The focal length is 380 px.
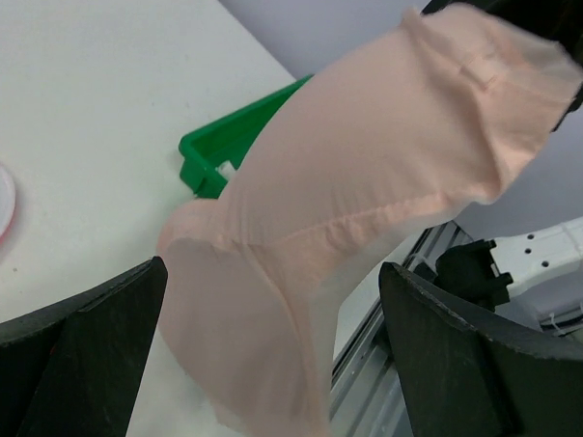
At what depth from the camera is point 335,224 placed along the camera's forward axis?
0.461 feet

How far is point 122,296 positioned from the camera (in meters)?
0.11

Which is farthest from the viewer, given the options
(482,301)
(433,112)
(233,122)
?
(233,122)

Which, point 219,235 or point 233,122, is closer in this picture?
point 219,235

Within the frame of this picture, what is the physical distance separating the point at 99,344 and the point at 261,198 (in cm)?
8.3

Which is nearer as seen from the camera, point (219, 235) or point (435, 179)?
point (435, 179)

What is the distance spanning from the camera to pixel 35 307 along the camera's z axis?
12.70 inches

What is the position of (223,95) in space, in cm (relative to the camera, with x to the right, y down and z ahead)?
(-11.2, -20.4, 62.4)

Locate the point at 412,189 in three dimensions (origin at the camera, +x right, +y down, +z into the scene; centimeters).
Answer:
(4.0, -0.9, 12.5)

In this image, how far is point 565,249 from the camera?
0.42 meters

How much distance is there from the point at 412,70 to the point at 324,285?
8.6 centimetres

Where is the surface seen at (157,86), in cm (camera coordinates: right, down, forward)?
(-19.7, -19.5, 55.5)

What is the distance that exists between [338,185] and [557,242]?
0.41 meters

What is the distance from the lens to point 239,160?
1.829ft

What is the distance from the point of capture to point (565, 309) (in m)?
0.71

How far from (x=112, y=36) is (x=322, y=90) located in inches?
21.82

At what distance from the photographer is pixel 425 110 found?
12.2cm

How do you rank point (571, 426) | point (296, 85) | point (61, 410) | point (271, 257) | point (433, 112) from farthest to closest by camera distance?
point (296, 85) → point (271, 257) → point (433, 112) → point (61, 410) → point (571, 426)

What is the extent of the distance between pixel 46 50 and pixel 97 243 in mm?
291

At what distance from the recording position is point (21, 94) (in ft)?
1.41

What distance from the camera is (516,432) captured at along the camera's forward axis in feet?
0.21

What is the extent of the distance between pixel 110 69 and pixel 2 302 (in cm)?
35.1

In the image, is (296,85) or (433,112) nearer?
(433,112)
